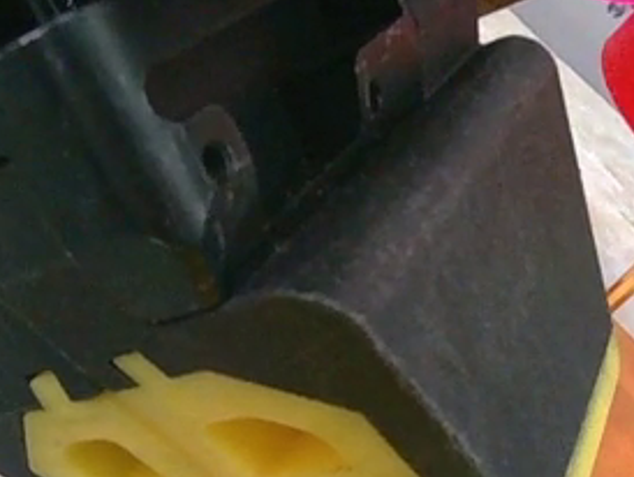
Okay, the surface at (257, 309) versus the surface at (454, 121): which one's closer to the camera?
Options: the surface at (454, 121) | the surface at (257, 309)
the surface at (257, 309)
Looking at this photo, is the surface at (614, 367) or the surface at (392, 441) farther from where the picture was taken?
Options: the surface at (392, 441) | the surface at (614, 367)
the surface at (614, 367)
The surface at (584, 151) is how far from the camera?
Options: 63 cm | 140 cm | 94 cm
63 cm
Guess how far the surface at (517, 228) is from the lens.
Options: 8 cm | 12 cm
8 cm
